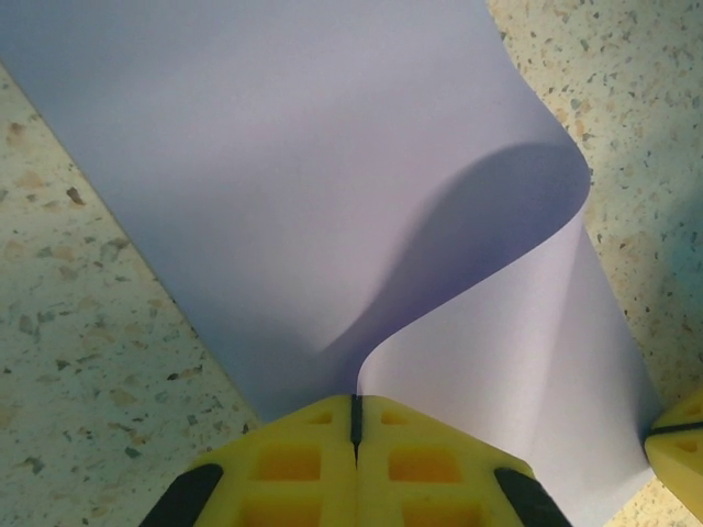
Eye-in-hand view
Query: Checking: how far is the spot at pixel (296, 466) from my camera right now?
1) 0.071 metres 2) 0.039 metres
Result: 1
Query: Checking: how far is the spot at pixel (253, 160) from my camera right now?
1) 0.054 metres 2) 0.259 metres 3) 0.091 metres 4) 0.153 metres
Result: 3
Query: Checking: how far is the spot at pixel (113, 44) from my camera right now?
1) 0.047 metres 2) 0.081 metres
Result: 2
Query: Checking: how far is the spot at pixel (589, 384) from my camera right now?
1) 0.028 metres 2) 0.124 metres 3) 0.259 metres 4) 0.059 metres
Result: 2
Query: Checking: how far is the spot at pixel (108, 452) from my camera right now?
1) 0.126 metres 2) 0.086 metres
Result: 2
Query: Checking: how far is the spot at pixel (527, 362) from my camera right now?
1) 0.063 metres 2) 0.115 metres
Result: 2
